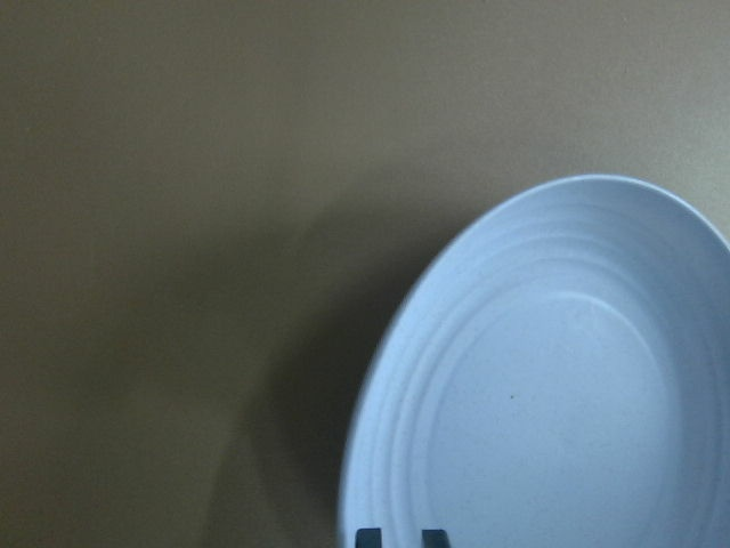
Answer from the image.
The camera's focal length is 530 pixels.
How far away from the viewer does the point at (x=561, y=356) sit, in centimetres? In this image, the depth of the point at (x=561, y=356) is roughly 22.6 centimetres.
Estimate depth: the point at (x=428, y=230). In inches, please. The range from the camera to the point at (x=428, y=230) is 8.4 inches.
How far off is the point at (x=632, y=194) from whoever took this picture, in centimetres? The z-distance from the camera to the point at (x=632, y=194) is 20.8 centimetres.
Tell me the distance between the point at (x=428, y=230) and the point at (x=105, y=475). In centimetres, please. The direct distance between the point at (x=428, y=230) and the point at (x=105, y=475) works out to 14.7 centimetres.
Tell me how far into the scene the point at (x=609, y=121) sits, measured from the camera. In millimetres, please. The distance from the camera to the point at (x=609, y=121) is 238 millimetres.
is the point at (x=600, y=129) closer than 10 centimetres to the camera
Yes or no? no
